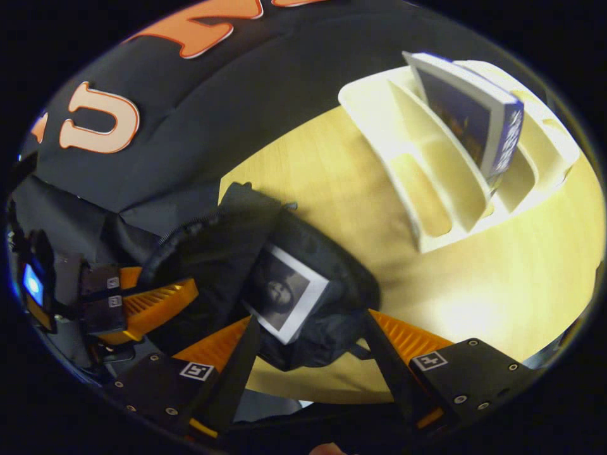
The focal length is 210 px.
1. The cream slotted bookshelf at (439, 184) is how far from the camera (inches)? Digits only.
11.1
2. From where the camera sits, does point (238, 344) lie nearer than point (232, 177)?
Yes.
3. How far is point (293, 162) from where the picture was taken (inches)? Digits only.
20.3
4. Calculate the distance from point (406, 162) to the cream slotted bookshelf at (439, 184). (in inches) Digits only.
3.1
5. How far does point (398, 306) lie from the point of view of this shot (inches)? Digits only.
10.9
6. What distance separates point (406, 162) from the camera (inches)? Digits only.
12.7
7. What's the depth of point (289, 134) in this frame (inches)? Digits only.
22.0
